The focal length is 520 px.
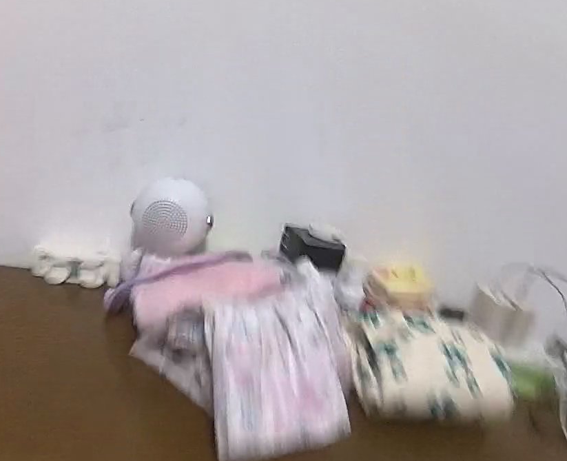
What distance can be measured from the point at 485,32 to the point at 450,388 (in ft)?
1.38

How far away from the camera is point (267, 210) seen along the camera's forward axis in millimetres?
575

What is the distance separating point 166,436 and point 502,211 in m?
0.51

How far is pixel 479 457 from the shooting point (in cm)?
35.0

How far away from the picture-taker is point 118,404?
30.7 cm

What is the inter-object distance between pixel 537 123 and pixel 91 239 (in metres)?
0.56

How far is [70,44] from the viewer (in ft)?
1.62

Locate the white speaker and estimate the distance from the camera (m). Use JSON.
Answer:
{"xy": [171, 218], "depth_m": 0.503}

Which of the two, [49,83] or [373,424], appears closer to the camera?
[373,424]

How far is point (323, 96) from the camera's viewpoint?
55.2 cm

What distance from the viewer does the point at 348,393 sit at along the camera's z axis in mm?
383

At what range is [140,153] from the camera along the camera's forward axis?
53.7cm

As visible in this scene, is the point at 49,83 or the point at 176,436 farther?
the point at 49,83

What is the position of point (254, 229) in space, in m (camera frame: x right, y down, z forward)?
(-0.032, -0.001, 0.578)

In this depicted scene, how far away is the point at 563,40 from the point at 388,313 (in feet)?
1.47

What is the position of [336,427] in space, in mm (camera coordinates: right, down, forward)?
(39, 134, 334)

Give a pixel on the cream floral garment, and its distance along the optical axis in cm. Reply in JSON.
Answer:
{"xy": [429, 373], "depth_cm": 38.4}

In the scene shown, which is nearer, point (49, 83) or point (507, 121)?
point (49, 83)

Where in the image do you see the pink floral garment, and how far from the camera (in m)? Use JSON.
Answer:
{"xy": [274, 383], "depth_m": 0.316}

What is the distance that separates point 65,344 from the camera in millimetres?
359
